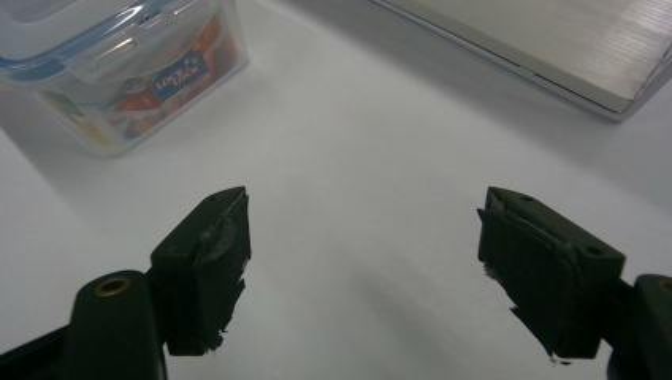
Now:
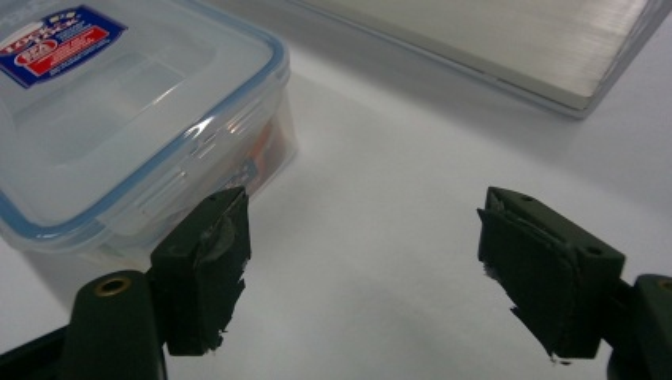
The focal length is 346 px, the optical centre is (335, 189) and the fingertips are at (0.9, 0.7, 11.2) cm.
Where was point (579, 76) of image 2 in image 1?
[621, 77]
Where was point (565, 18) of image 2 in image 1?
[610, 15]
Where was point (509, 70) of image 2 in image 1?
[548, 65]
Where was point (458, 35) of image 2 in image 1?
[496, 24]
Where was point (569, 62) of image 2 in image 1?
[612, 62]
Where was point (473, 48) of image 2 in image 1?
[511, 39]
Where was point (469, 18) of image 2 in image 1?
[509, 7]
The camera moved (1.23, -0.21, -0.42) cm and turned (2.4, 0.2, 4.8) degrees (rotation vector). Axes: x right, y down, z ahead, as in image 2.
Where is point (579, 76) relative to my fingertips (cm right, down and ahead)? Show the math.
Same point in image 1: (621, 77)
Lens distortion: small
With the camera's turn undone = (621, 77) rotated by (-2.4, -0.2, -4.8) degrees = (605, 70)
Disparity in x = 605 - 579 = 26 px
Pixels from centre = 605 - 335 = 270 px
Depth = (focal length * move right - pixels from centre * move ahead) / disparity = (346 * 1.23 - 270 * (-0.42)) / 26 = (425.58 - (-113.4)) / 26 = 538.98 / 26 = 20.7 cm
Right of the camera ≈ 14.8 cm
Down from the camera ≈ -6.8 cm
From the fingertips = (right, down, depth) - fingertips = (14.8, -6.8, 20.7) - (0.9, 0.7, 11.2) = (13.9, -7.5, 9.5) cm
Between the fingers? no
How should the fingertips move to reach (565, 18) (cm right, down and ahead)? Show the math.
Same point in image 1: (610, 15)
Lens distortion: small
With the camera's turn undone = (610, 15) rotated by (-2.4, -0.2, -4.8) degrees = (588, 12)
Disparity in x = 588 - 565 = 23 px
Pixels from centre = 588 - 335 = 253 px
Depth = (focal length * move right - pixels from centre * move ahead) / disparity = (346 * 1.23 - 253 * (-0.42)) / 23 = (425.58 - (-106.26)) / 23 = 531.84 / 23 = 23.1 cm
Right of the camera ≈ 15.5 cm
Down from the camera ≈ -11.6 cm
From the fingertips = (right, down, depth) - fingertips = (15.5, -11.6, 23.1) - (0.9, 0.7, 11.2) = (14.6, -12.3, 11.9) cm
Between the fingers? no
